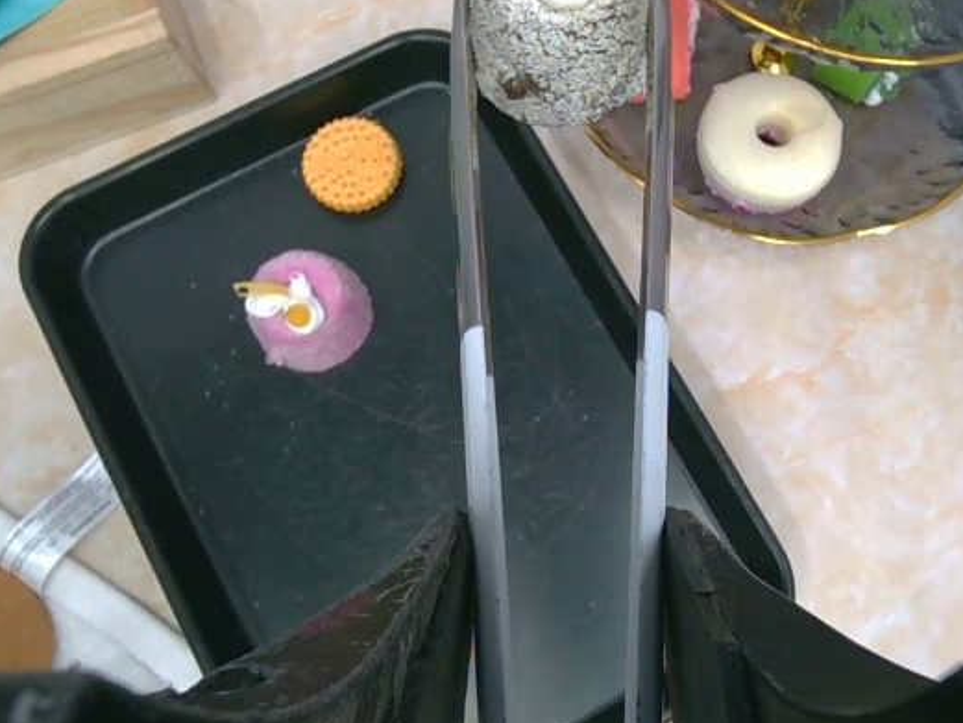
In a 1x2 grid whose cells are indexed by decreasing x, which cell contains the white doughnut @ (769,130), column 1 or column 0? Column 0
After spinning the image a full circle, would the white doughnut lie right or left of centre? Right
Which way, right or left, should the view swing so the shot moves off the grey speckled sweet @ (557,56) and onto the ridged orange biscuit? Left
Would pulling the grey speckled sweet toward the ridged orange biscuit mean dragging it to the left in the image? Yes
